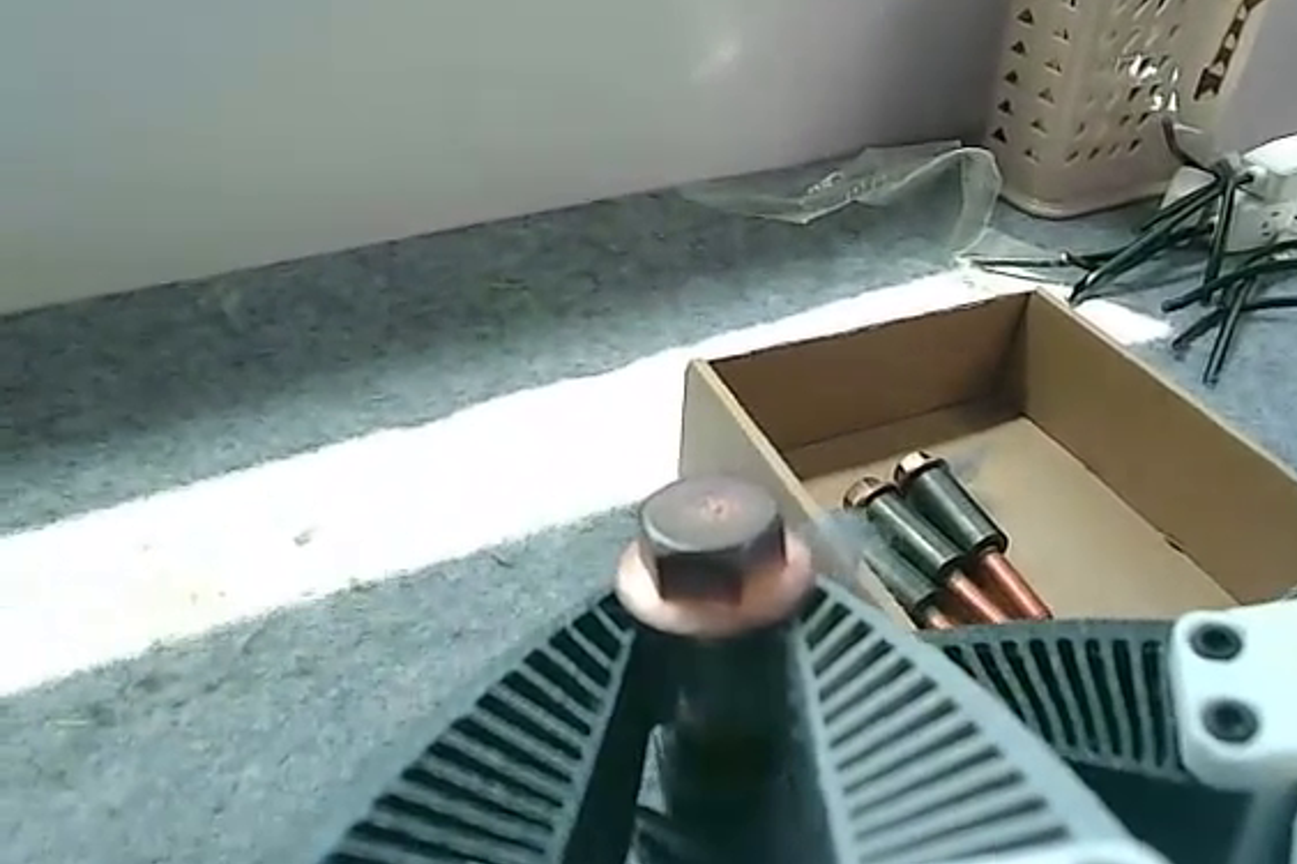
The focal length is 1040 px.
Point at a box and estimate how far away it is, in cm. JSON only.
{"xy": [1134, 503], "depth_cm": 36.8}
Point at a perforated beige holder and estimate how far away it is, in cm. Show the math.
Location: (1139, 1)
Edges: (1011, 18), (1243, 68)
Size in pixels = √((1243 − 1011)² + (68 − 18)²) = 237 px
Physical size ≈ 12.5 cm
Depth = focal length × physical size / size in pixels = 1040 × 12.5 / 237 = 54.9 cm
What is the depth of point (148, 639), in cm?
28.4
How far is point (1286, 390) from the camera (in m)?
0.44
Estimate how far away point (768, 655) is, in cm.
10.8
